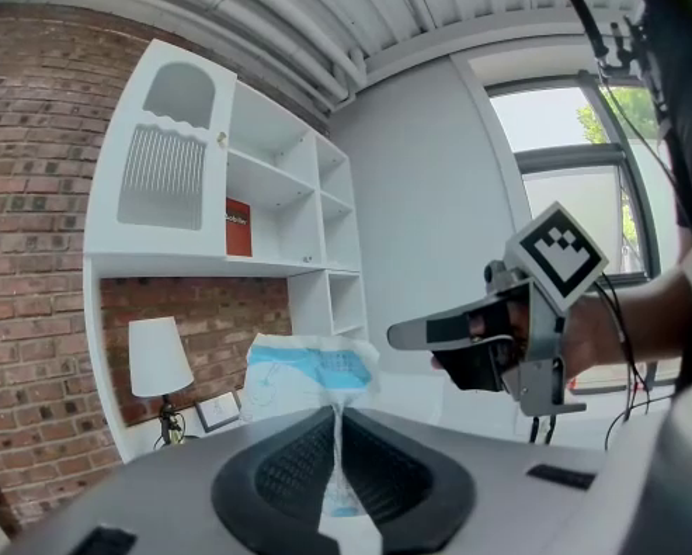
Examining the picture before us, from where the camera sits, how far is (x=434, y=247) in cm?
119.0

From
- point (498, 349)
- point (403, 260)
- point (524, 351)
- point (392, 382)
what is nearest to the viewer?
point (524, 351)

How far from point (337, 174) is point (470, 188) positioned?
0.760 metres

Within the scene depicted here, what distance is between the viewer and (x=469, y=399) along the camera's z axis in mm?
1005

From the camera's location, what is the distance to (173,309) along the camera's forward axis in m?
0.594

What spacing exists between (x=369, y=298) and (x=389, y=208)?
0.601 meters

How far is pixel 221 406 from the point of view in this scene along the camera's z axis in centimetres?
57.1

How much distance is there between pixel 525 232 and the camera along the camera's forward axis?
13.7cm

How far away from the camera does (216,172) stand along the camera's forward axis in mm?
472

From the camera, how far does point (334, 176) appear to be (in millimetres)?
1173

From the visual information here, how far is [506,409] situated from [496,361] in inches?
47.78

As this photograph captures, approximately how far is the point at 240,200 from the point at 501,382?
38.54 inches

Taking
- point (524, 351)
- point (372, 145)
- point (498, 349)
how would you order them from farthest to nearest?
1. point (372, 145)
2. point (498, 349)
3. point (524, 351)

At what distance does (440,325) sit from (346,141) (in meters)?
1.800

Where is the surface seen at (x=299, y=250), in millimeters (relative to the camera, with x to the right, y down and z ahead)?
(-196, -115, 888)

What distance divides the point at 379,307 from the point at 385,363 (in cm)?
37.3

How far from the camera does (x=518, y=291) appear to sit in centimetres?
13.7

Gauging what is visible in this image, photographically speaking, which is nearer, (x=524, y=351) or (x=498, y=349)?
(x=524, y=351)

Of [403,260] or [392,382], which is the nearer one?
[392,382]

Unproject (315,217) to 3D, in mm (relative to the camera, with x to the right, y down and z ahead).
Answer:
(-124, -247, 850)

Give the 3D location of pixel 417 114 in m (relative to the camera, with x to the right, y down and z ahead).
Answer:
(0.491, -1.129, 1.261)

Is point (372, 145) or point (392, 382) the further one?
point (372, 145)

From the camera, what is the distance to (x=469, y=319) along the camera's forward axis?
150 millimetres
